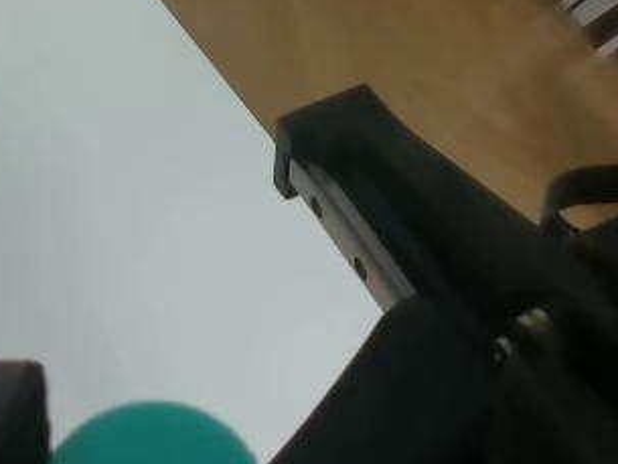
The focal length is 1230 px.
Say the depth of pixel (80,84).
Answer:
58.0 cm
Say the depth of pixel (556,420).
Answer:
10.7 cm
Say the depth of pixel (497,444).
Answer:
12.3 cm
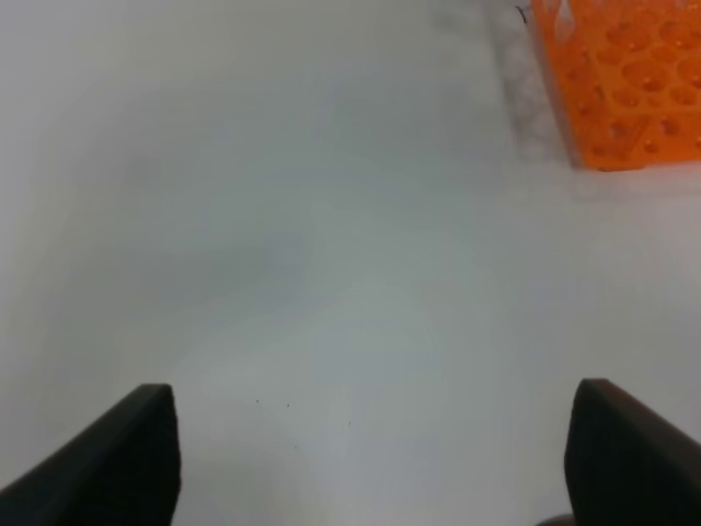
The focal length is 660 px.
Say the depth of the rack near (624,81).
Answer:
41.6 cm
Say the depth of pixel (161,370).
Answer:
36.3 cm
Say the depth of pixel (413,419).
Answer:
35.3 cm
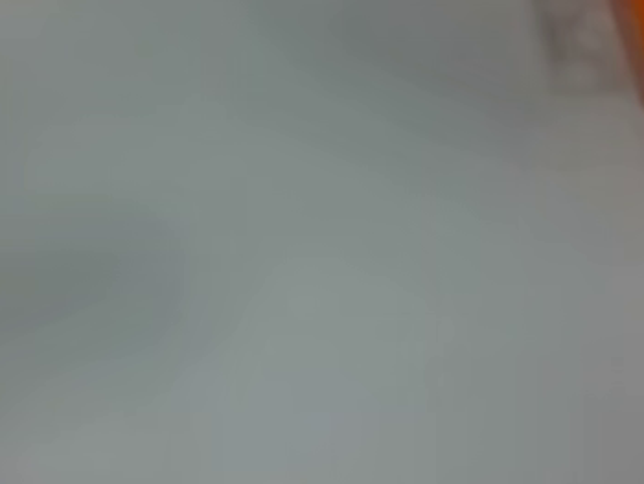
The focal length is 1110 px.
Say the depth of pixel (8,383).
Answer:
37.0 cm
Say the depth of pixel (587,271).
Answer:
40.9 cm
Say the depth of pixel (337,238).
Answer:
41.0 cm
